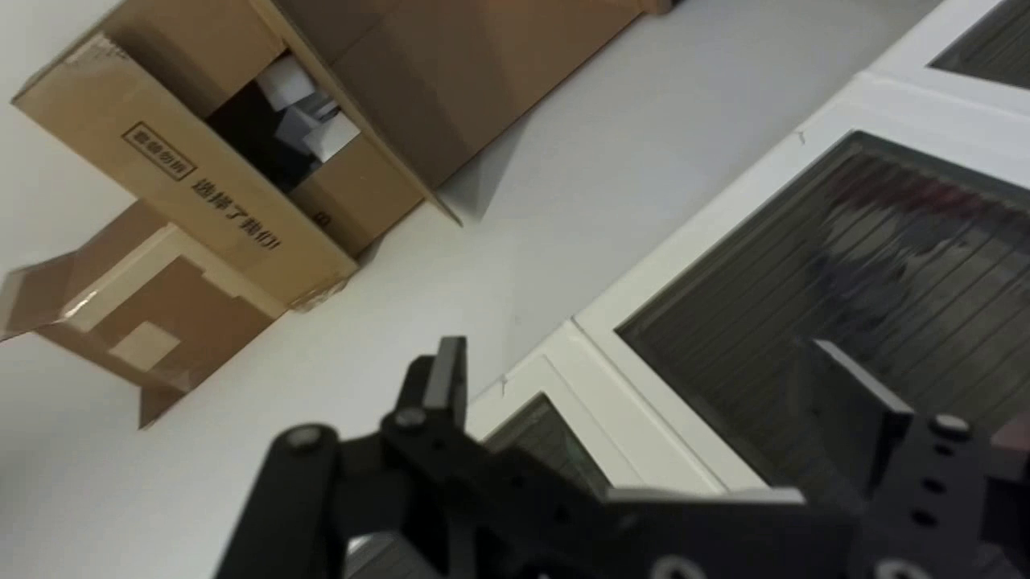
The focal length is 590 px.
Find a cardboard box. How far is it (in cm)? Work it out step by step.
Position in the image: (138, 300)
Opposite edges: (94, 362), (187, 235)
Apparent size = sqrt((187 - 94)^2 + (362 - 235)^2) = 157 px
Physical size: about 26.7 cm
Distance from the camera = focal length * physical size / apparent size = 590 * 26.7 / 157 = 100.3 cm
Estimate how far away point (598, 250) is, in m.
0.846
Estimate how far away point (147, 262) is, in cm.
96.2
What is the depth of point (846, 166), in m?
0.361
